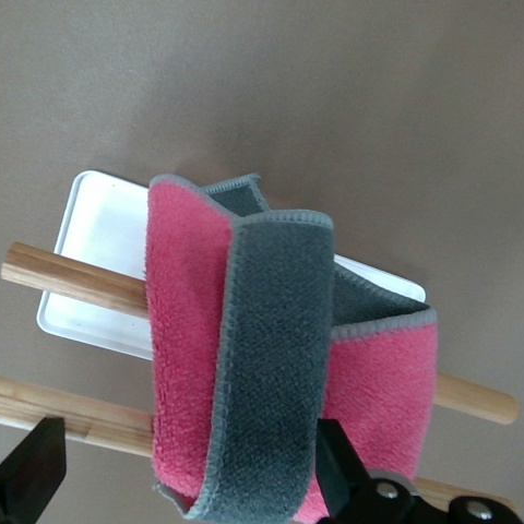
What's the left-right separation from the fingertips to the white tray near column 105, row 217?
Left by 6 cm
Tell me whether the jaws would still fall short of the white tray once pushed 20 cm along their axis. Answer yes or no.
No
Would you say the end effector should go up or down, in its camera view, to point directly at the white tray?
Up
